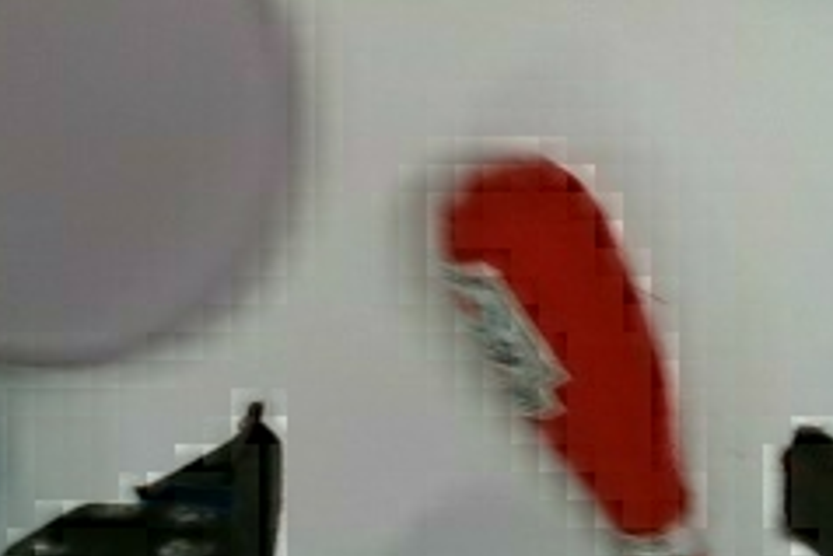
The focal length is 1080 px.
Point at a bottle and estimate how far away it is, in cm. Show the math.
Location: (572, 358)
Opposite edges: (521, 398), (652, 333)
Size in pixels = √((652 − 521)² + (398 − 333)²) = 146 px
Physical size ≈ 6.0 cm
Distance from the camera = focal length × physical size / size in pixels = 1080 × 6.0 / 146 = 44.4 cm
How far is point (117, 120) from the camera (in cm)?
41.9
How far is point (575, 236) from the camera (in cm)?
43.9
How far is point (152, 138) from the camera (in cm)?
42.3
